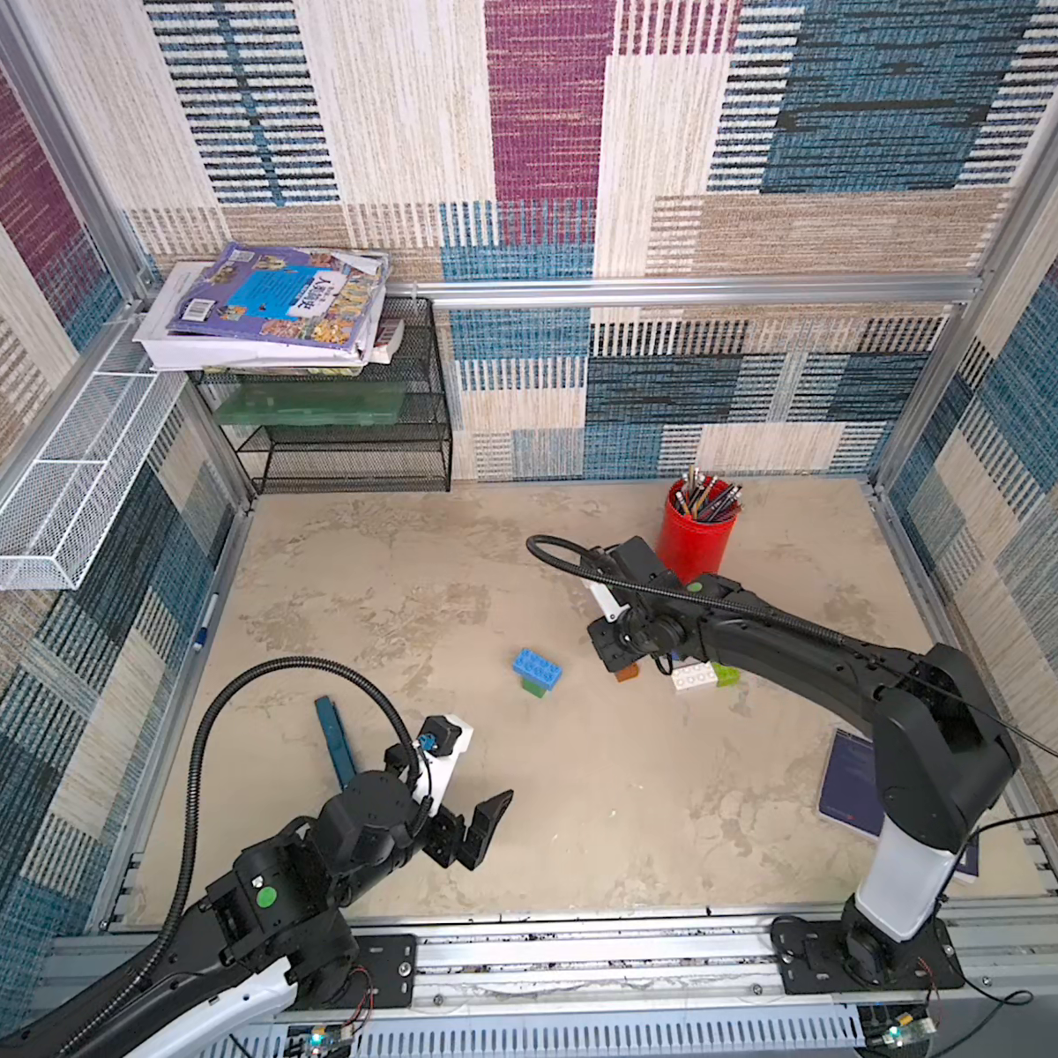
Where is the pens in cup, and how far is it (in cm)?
(707, 498), 103.9 cm
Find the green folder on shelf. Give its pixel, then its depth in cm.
(233, 403), 100.4 cm
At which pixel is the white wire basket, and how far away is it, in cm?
(51, 528), 72.0 cm
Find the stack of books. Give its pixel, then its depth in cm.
(251, 309), 80.6 cm
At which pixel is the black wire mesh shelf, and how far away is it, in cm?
(380, 424), 96.1 cm
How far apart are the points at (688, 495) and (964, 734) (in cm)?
53.2
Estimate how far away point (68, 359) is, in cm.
82.3
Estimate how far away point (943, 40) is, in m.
0.746
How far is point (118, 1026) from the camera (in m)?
0.484
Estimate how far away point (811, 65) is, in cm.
76.0
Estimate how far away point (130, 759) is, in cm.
92.4
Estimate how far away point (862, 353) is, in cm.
107.6
